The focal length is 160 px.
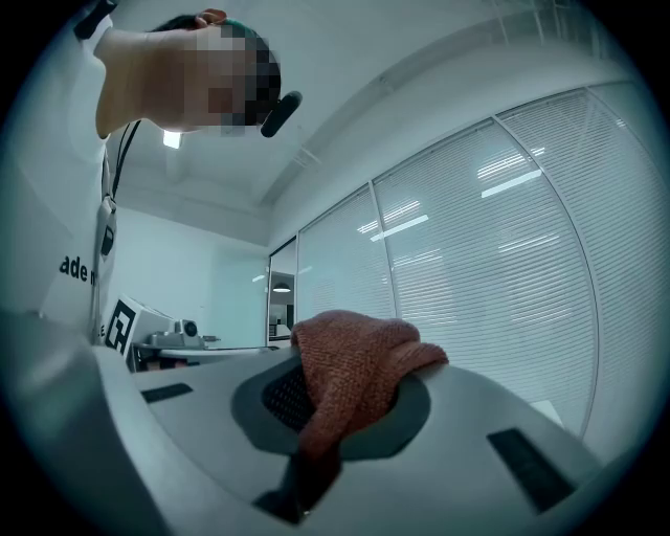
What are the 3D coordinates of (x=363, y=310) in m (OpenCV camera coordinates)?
(0.167, 0.282, 0.951)

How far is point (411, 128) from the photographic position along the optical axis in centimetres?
87.3

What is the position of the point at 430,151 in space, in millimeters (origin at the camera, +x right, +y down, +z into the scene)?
(596, -723, 786)

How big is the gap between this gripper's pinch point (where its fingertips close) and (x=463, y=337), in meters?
0.793

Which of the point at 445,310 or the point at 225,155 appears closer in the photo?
the point at 445,310

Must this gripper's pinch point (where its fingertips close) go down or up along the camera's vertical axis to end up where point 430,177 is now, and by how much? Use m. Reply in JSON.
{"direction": "up", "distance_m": 0.576}

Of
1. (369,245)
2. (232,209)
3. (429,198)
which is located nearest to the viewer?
(429,198)

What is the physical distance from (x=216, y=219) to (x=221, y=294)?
3.268ft

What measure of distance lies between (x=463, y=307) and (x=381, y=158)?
1.108 meters

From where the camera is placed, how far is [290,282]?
234.0 centimetres

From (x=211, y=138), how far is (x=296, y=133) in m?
1.058

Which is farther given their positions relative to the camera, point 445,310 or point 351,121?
point 351,121

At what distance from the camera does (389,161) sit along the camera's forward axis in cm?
97.5

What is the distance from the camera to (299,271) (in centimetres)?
149.6

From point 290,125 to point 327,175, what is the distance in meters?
0.669

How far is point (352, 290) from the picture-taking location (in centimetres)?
104.1

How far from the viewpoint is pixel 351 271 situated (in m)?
1.080

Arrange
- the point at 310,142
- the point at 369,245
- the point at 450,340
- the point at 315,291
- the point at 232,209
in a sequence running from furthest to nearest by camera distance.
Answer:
1. the point at 232,209
2. the point at 310,142
3. the point at 315,291
4. the point at 369,245
5. the point at 450,340

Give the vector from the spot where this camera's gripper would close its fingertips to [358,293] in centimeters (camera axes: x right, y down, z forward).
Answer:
(14.8, 13.2, 89.8)

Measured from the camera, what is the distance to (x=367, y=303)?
0.942 metres

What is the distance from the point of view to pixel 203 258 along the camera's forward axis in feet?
5.102

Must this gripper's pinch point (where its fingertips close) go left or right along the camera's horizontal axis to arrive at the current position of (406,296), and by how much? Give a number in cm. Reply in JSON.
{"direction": "right", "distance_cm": 38.0}

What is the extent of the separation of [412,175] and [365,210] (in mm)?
399

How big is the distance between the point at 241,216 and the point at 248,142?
3.225 ft

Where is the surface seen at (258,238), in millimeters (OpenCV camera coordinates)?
(-1119, -383, 2094)

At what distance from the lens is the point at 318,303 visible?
1.238 meters

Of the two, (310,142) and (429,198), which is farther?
(310,142)
